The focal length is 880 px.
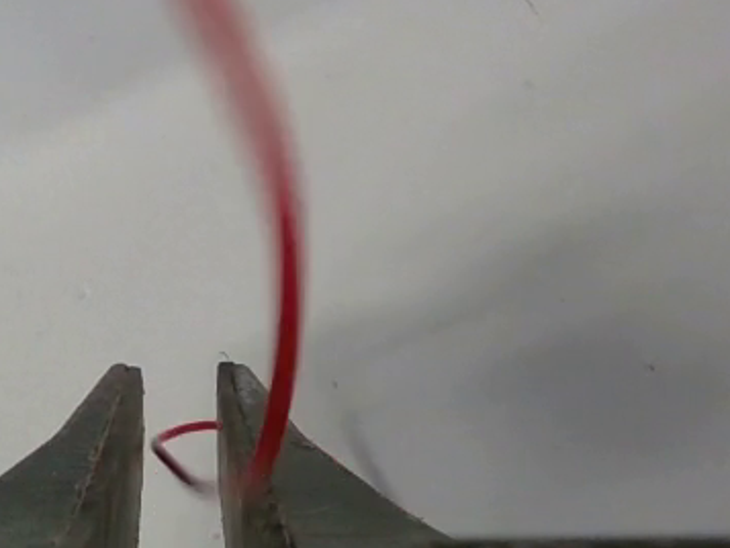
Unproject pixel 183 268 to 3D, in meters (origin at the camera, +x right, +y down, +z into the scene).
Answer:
(-0.048, -0.001, 0.226)

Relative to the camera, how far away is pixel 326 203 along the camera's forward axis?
22.9 centimetres

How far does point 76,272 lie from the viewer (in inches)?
8.98

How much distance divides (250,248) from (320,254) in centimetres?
1.8

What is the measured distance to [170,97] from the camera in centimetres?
24.8

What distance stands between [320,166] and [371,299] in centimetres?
4.0

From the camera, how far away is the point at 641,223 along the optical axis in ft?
0.717

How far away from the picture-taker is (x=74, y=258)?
9.05 inches

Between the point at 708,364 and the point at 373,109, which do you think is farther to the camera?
the point at 373,109

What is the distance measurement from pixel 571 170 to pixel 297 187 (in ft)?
0.218

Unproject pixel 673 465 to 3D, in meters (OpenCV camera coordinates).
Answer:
(0.061, 0.039, 0.196)

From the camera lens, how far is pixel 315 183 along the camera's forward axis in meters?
0.232

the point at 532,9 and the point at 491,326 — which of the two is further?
the point at 532,9

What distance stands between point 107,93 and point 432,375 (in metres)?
0.126

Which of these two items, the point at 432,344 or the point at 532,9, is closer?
the point at 432,344

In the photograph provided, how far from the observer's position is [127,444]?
10.7 cm

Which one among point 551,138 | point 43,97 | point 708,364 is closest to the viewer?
point 708,364

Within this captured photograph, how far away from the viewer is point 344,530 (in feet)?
0.261

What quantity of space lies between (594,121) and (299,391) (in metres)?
0.098

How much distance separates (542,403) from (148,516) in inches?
3.64

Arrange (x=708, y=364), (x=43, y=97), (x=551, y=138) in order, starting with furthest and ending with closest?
(x=43, y=97), (x=551, y=138), (x=708, y=364)

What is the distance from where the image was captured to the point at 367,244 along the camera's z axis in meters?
0.223

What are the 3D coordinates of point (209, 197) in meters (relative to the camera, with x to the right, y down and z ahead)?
(-0.042, -0.021, 0.233)
